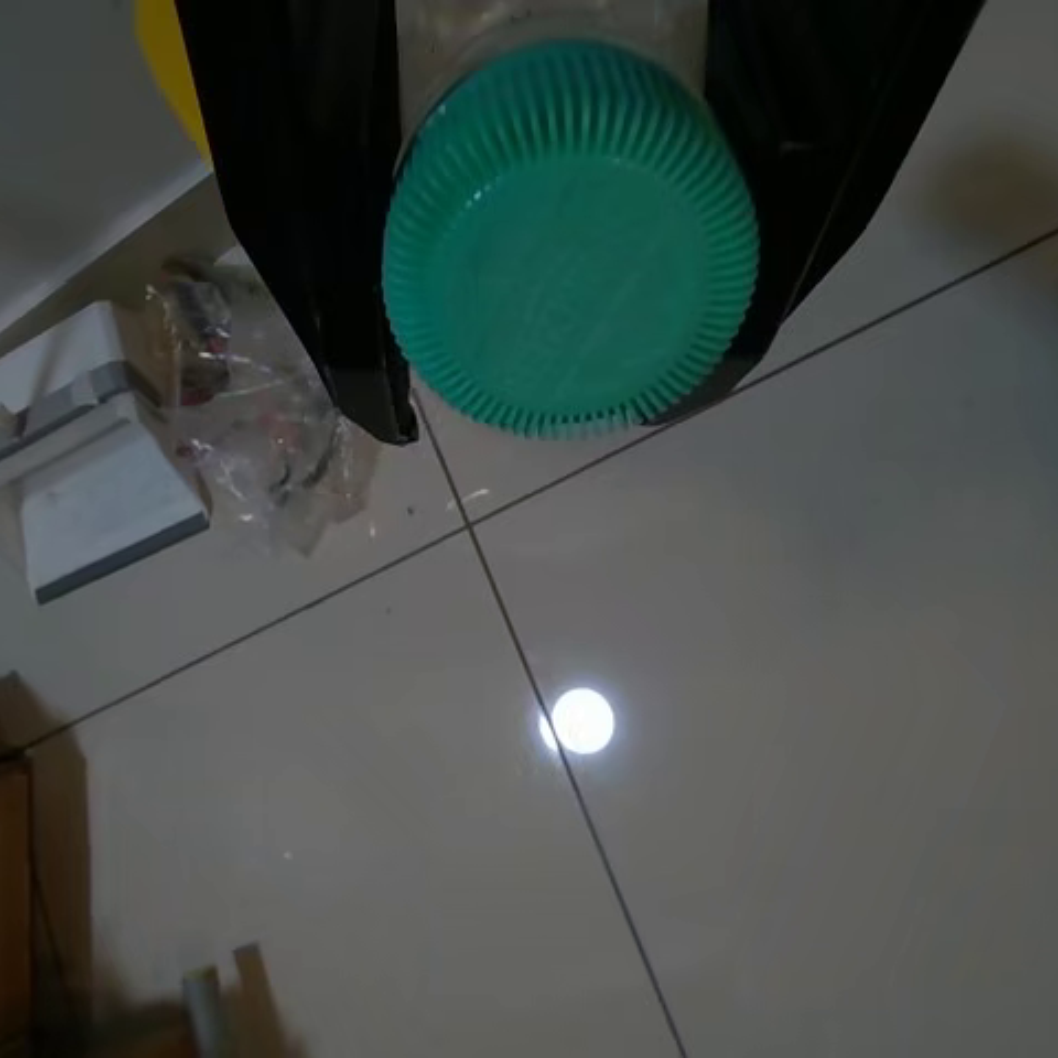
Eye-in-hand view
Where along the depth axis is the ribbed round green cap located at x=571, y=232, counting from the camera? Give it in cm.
about 6 cm
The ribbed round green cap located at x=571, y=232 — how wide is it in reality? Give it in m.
about 0.03 m
